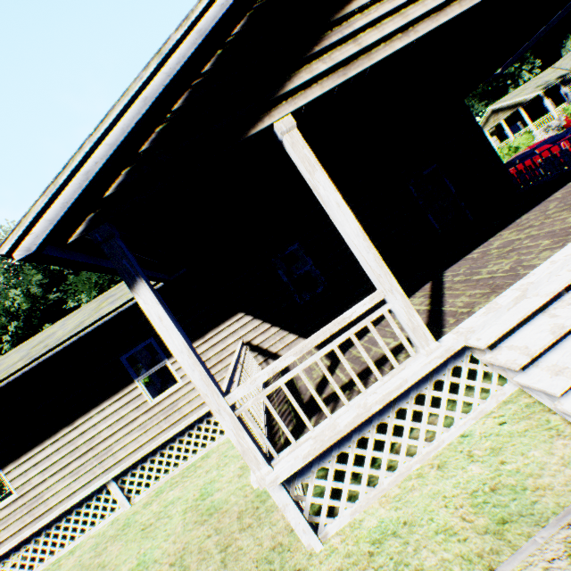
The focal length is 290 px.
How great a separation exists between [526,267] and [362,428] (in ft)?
11.3

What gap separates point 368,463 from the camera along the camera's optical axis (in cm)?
350

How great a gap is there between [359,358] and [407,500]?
207 centimetres

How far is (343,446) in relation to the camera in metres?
3.50

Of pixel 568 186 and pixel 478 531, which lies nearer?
pixel 478 531

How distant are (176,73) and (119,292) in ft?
27.3

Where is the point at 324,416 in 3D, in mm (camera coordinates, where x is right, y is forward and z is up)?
(529, 3893, -1782)

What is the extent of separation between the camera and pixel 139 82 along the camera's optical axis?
2744 mm

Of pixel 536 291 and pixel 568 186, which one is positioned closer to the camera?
pixel 536 291

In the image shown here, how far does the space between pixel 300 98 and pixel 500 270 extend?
4.14 m

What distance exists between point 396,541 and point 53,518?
31.0ft

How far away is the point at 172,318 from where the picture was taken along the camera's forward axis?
11.1 ft

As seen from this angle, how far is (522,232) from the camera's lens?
5.76 m

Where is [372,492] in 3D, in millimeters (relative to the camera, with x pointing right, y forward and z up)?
(1060, 3480, -2529)

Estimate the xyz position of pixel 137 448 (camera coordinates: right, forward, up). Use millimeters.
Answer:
(-4059, 7848, -4476)

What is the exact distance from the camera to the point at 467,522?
269 centimetres

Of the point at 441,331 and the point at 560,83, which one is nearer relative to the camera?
the point at 441,331

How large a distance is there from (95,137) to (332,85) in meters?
2.77

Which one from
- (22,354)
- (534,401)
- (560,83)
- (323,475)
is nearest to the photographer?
(534,401)

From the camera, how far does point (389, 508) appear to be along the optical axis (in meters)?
3.28

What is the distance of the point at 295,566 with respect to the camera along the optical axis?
10.9ft

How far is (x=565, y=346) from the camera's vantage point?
3066 mm

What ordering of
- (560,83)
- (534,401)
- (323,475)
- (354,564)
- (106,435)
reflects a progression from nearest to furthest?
(354,564)
(534,401)
(323,475)
(106,435)
(560,83)
